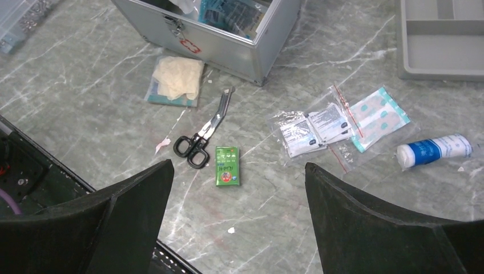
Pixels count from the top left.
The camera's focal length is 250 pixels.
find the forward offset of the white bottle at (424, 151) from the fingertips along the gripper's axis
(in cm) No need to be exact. about 11 centimetres
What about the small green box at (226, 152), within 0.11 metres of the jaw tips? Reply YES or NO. NO
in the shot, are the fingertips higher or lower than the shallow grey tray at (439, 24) lower
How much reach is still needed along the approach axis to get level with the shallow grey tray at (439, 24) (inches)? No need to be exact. about 11 inches
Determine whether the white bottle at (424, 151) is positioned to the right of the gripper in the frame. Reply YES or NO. YES
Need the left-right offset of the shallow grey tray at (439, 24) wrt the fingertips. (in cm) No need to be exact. right by 30 centimetres
